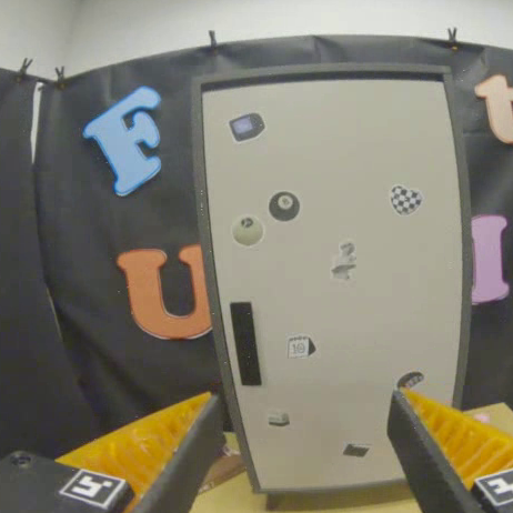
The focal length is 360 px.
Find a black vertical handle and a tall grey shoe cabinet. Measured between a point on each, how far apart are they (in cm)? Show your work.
Black vertical handle: pixel (244, 344), depth ≈ 53.7 cm
Tall grey shoe cabinet: pixel (337, 287), depth ≈ 51.9 cm
Gap across the image ≈ 17.0 cm
Depth gap = 53.7 - 51.9 = 1.8 cm
Total distance = √(gap across the image² + depth gap²) = √(17.0² + 1.8²) = 17.1 cm
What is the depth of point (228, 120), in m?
0.48
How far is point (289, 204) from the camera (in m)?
0.50
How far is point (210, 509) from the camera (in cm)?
65.2
